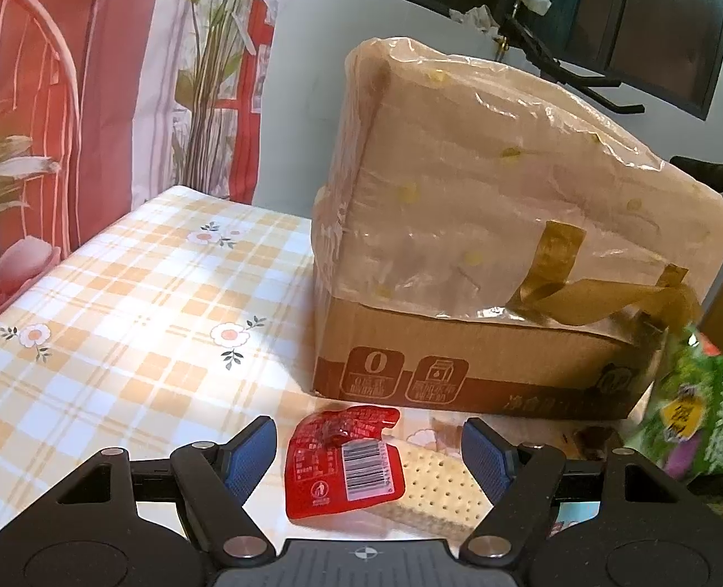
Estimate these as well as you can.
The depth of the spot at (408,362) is 10.1 inches.
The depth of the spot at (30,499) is 6.0 inches.
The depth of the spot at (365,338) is 9.6 inches.
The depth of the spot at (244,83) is 26.9 inches.
